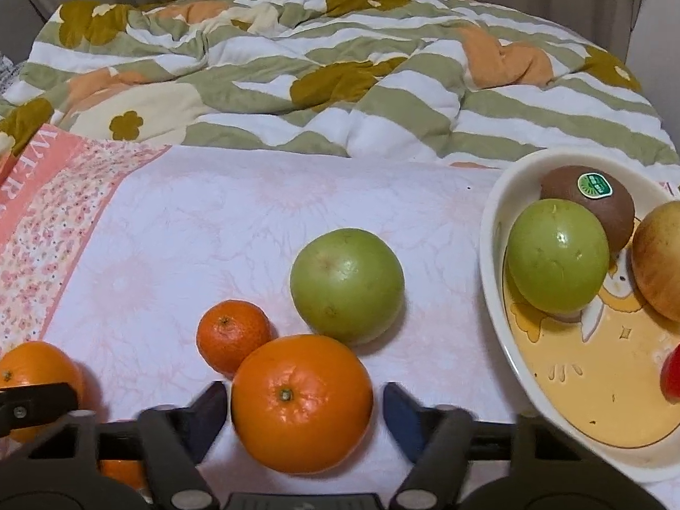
If the aim is to nudge the kiwi so it ends up nearer the green apple, should the gripper contact the kiwi on its left or right side from the camera's perspective? right
If the image's left-right axis were reversed, which side of the green apple would the small mandarin at 233,342 be on: right or left? right
Which way should the gripper drift, left or right, to bump into the kiwi? right
If you stood behind the camera looking the way it points, which hand would be on the side of the small mandarin at 233,342: right or left? left
Turning the photo upside down by spinning it 180 degrees, on which side would the cream bowl at 498,291 appear, right or left? left
